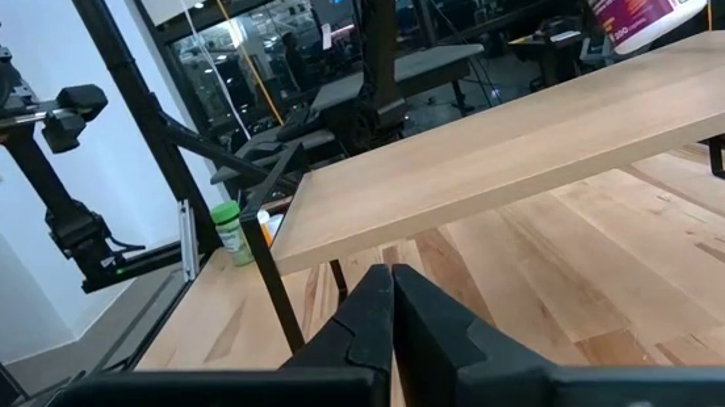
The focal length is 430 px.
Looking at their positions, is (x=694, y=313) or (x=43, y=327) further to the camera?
(x=43, y=327)

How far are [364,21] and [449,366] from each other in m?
0.64

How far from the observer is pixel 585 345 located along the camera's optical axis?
304 millimetres

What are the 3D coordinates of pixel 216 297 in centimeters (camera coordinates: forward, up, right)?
(59.7, -13.3, -20.8)

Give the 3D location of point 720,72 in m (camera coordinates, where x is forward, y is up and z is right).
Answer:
(0.283, 0.086, 0.235)

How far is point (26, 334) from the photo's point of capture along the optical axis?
2642 mm

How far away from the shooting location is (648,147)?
23.4 centimetres

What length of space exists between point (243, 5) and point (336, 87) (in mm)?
2546

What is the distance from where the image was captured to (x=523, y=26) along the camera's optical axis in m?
3.42

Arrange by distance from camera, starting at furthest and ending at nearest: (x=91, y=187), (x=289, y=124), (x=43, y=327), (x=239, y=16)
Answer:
(x=239, y=16)
(x=91, y=187)
(x=43, y=327)
(x=289, y=124)

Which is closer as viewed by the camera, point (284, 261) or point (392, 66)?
point (284, 261)

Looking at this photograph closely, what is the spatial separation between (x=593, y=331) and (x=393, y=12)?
1.634 ft

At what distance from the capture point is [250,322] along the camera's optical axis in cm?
50.1

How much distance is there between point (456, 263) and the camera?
46.2 cm

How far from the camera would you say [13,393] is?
7.604 feet

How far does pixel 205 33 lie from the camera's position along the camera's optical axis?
3.48m

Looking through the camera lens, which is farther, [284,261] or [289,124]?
[289,124]

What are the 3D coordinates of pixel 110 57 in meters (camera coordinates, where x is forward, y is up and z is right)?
(0.671, 0.234, -0.403)

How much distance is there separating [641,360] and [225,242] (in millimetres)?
560

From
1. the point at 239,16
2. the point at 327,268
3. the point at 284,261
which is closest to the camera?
the point at 284,261

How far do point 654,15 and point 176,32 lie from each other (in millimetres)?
3855

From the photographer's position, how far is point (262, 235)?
24.6 centimetres

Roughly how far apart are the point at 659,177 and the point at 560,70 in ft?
7.84
